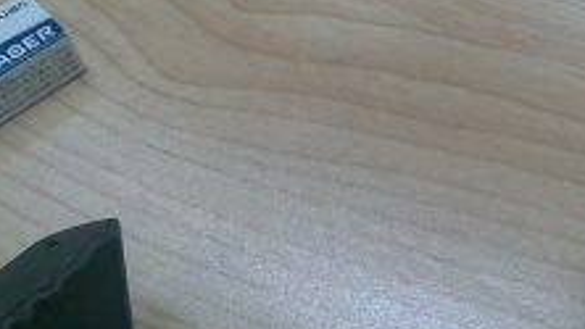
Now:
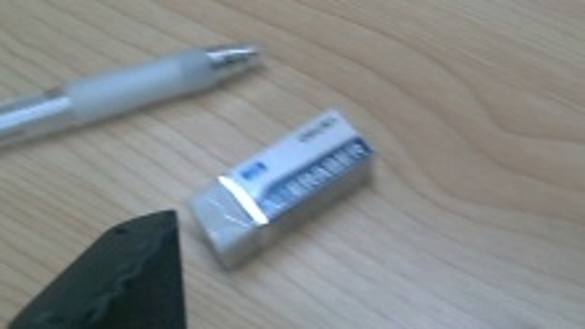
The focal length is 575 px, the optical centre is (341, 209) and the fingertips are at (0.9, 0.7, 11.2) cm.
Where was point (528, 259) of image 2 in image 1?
[254, 137]
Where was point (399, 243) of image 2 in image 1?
[108, 135]
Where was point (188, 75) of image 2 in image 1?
out of view
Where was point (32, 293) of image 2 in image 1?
out of view
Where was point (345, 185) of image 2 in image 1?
[44, 77]
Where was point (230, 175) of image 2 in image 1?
out of view
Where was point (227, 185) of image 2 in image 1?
out of view
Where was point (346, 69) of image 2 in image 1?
out of view
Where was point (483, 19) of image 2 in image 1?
out of view
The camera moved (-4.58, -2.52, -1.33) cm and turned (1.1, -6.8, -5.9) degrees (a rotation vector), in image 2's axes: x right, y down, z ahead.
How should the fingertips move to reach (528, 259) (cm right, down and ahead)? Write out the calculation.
Match in image 1: (254, 137)
Lens distortion: small
With the camera's turn undone = (254, 137) rotated by (-1.1, 6.8, 5.9) degrees = (330, 144)
Shift in x = 330 − 528 = -198 px
Pixels from centre = 330 − 341 = -11 px
Depth = (focal length × move right − pixels from centre × move ahead) ÷ shift = (575 × (-4.58) − (-11) × (-1.33)) ÷ (-198) = (-2633.5 − 14.63) ÷ (-198) = -2648.13 ÷ (-198) = 13.4 cm
Right of the camera = (x − centre x) × depth ÷ focal length = (528 − 341) × 13.4 ÷ 575 = 4.4 cm
Down from the camera = (y − centre y) × depth ÷ focal length = (259 − 209) × 13.4 ÷ 575 = 1.2 cm
Offset = (right, down, depth) − fingertips = (4.4, 1.2, 13.4) − (0.9, 0.7, 11.2) = (3.5, 0.5, 2.2) cm
Would closing now pinch that exact spot? no
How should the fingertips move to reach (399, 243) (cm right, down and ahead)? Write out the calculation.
Match in image 1: (108, 135)
Lens distortion: small
With the camera's turn undone = (108, 135) rotated by (-1.1, 6.8, 5.9) degrees = (192, 130)
Shift in x = 192 − 399 = -207 px
Pixels from centre = 192 − 341 = -149 px
Depth = (focal length × move right − pixels from centre × move ahead) ÷ shift = (575 × (-4.58) − (-149) × (-1.33)) ÷ (-207) = (-2633.5 − 198.17) ÷ (-207) = -2831.67 ÷ (-207) = 13.7 cm
Right of the camera = (x − centre x) × depth ÷ focal length = (399 − 341) × 13.7 ÷ 575 = 1.4 cm
Down from the camera = (y − centre y) × depth ÷ focal length = (243 − 209) × 13.7 ÷ 575 = 0.8 cm
Offset = (right, down, depth) − fingertips = (1.4, 0.8, 13.7) − (0.9, 0.7, 11.2) = (0.5, 0.1, 2.5) cm
Would closing now pinch that exact spot? no
